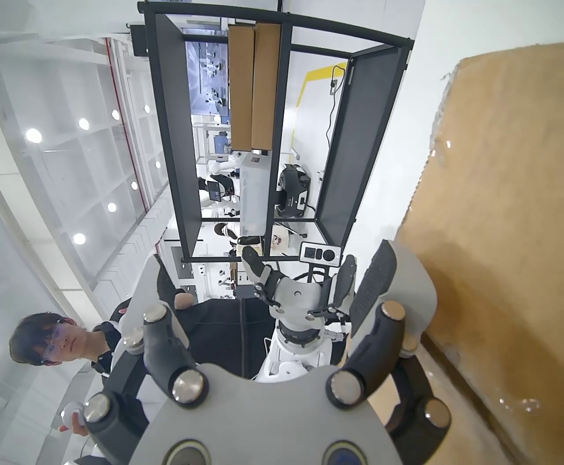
1. Which has the lower depth value, pixel (73, 75) or pixel (157, 110)?
1. pixel (73, 75)
2. pixel (157, 110)
2
2. Does the gap between the lens and pixel (261, 131) exceed 0.9 m?
1. No
2. Yes
1
3. How far is pixel (380, 70) from pixel (90, 204)?
1. 6.07 m
2. 4.08 m
2
4. how far between pixel (296, 345) and pixel (73, 75)
1. 1.09 m
2. 1.75 m
3. 4.45 m
4. 2.79 m
3
5. How much extra depth does pixel (90, 204) have over pixel (267, 274)?
1. 10.96 m
2. 5.64 m
3. 2.91 m
3
6. Could you estimate how far pixel (380, 70) is from the camera?
1. 0.29 m
2. 0.19 m
3. 0.43 m
4. 0.64 m
4
